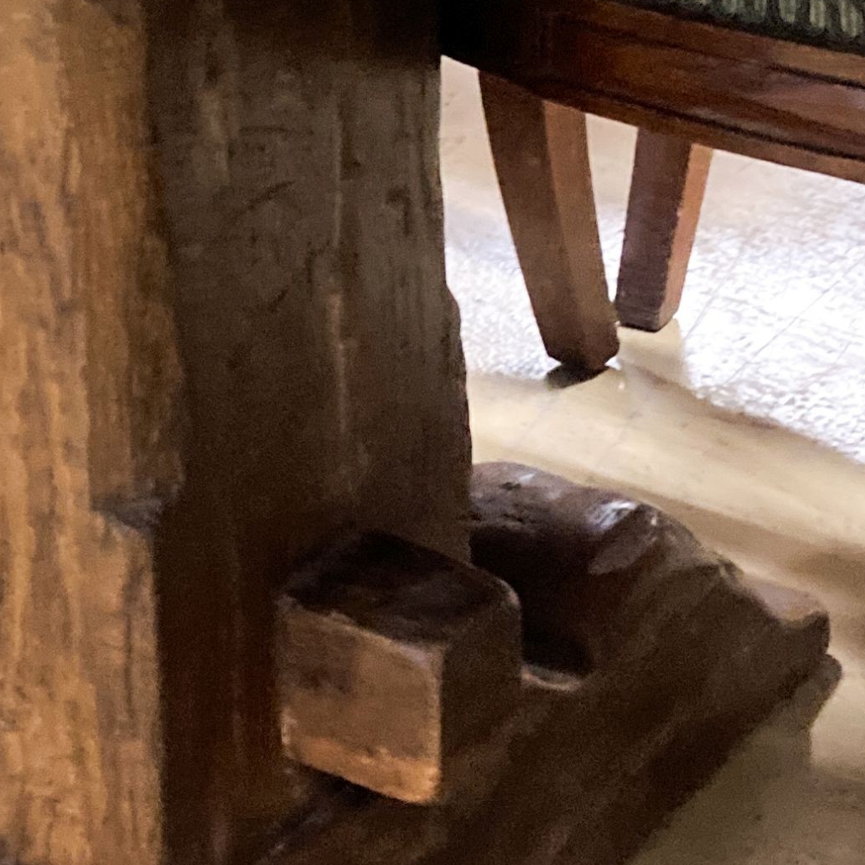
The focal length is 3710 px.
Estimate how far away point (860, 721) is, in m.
1.580
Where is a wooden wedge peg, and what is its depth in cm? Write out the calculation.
Pixel: (396, 668)
Edges: (353, 541), (443, 805)
Apparent span = sqrt((443 - 353)^2 + (805 - 541)^2) = 279 px
Actual span: about 9.5 cm
Distance = focal length * actual span / apparent span = 3710 * 9.5 / 279 = 126.3 cm
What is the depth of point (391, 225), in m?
1.297
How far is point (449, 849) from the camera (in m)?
1.375
